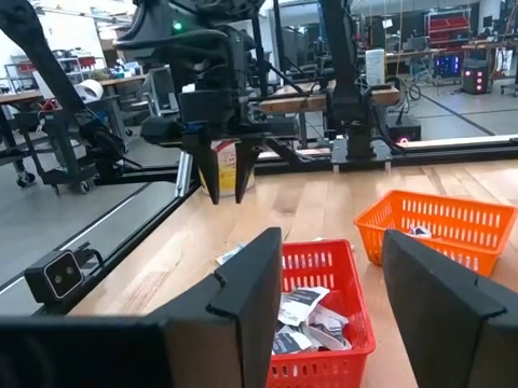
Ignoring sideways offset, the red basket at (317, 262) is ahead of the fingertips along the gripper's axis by 23 cm.
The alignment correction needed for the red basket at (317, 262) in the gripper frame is 1 cm right and 14 cm down.
